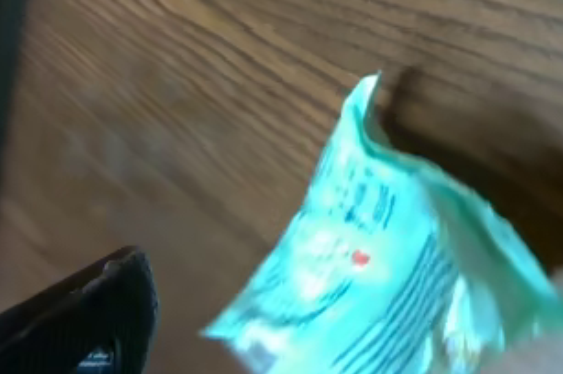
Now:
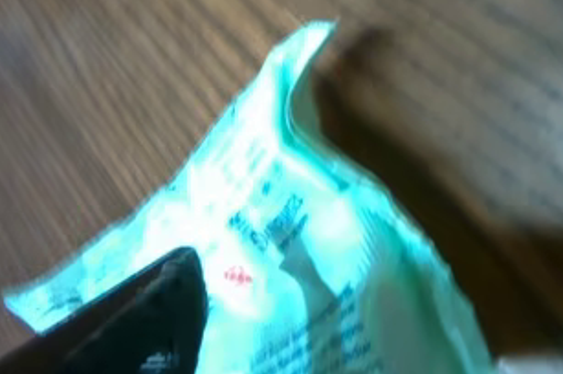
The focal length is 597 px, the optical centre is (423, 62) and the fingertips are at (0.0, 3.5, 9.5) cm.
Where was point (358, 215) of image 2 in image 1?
[424, 187]
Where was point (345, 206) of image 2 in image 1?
[415, 183]
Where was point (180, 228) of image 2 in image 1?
[314, 234]
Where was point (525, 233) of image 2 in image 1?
[543, 176]
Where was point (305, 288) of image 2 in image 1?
[404, 252]
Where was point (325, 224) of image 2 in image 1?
[406, 199]
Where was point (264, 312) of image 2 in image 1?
[382, 278]
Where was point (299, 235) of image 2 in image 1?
[392, 213]
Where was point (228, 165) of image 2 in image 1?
[335, 180]
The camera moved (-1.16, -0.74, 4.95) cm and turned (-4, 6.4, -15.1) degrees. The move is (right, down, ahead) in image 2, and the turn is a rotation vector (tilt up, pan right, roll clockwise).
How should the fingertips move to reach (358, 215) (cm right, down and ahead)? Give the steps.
In image 1: (424, 187)
Lens distortion: small
Without the rotation = (424, 187) rotated by (4, -6.4, 15.1) degrees = (331, 133)
Disparity in y = 133 - 215 = -82 px
Pixels from centre = 133 - 62 = 71 px
Depth = (focal length * move down - pixels from centre * move ahead) / disparity = (597 * (-0.74) - 71 * 4.95) / (-82) = (-441.78 - 351.45) / (-82) = -793.23 / (-82) = 9.7 cm
Right of the camera = (x - centre x) * depth / focal length = (358 - 423) * 9.7 / 597 = -1.1 cm
Down from the camera = (y - centre y) * depth / focal length = (215 - 62) * 9.7 / 597 = 2.5 cm
Offset = (right, down, depth) - fingertips = (-1.1, 2.5, 9.7) - (0.0, 3.5, 9.5) = (-1.1, -1.0, 0.2) cm
Is that point where the fingertips would close? maybe
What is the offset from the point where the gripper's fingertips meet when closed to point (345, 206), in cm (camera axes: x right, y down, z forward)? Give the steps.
In image 1: (415, 183)
Lens distortion: small
Without the rotation = (415, 183) rotated by (4, -6.4, 15.1) degrees = (323, 127)
Disparity in y = 127 - 206 = -79 px
Pixels from centre = 127 - 62 = 65 px
Depth = (focal length * move down - pixels from centre * move ahead) / disparity = (597 * (-0.74) - 65 * 4.95) / (-79) = (-441.78 - 321.75) / (-79) = -763.53 / (-79) = 9.7 cm
Right of the camera = (x - centre x) * depth / focal length = (345 - 423) * 9.7 / 597 = -1.3 cm
Down from the camera = (y - centre y) * depth / focal length = (206 - 62) * 9.7 / 597 = 2.3 cm
Offset = (right, down, depth) - fingertips = (-1.3, 2.3, 9.7) - (0.0, 3.5, 9.5) = (-1.3, -1.2, 0.2) cm
Is that point where the fingertips would close? maybe
